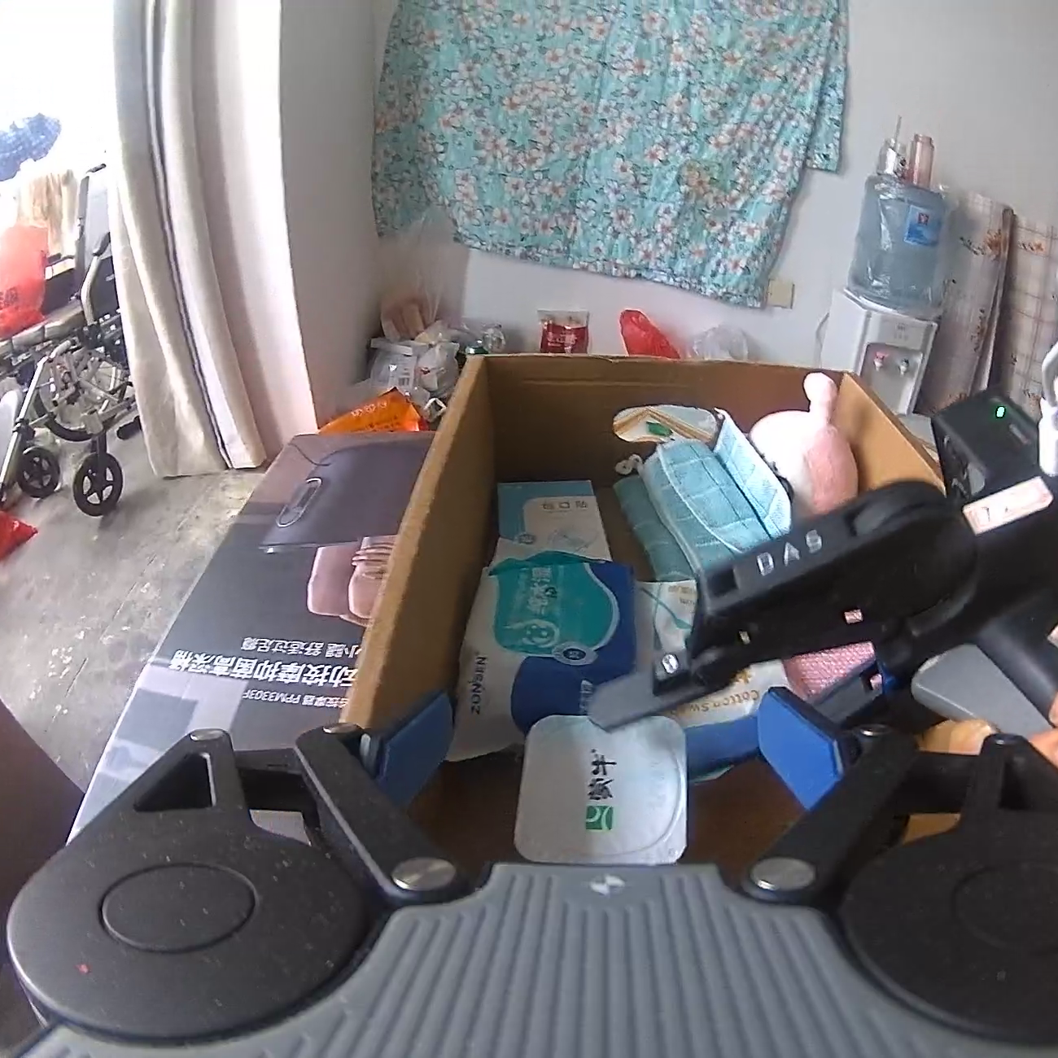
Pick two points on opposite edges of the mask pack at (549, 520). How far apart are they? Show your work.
Physical span ≈ 7.1 cm
Edge pixels: (497, 523), (601, 519)
Span in the image = √((601 - 497)² + (523 - 519)²) = 104 px
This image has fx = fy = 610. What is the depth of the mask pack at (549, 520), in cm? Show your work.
Distance from the camera = focal length × physical span / span in the image = 610 × 7.1 / 104 = 41.6 cm
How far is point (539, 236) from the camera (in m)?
1.633
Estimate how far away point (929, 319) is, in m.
1.544
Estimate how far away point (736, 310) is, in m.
1.795
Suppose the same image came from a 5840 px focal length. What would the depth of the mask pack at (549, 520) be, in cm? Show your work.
Distance from the camera = focal length × physical span / span in the image = 5840 × 7.1 / 104 = 398.7 cm
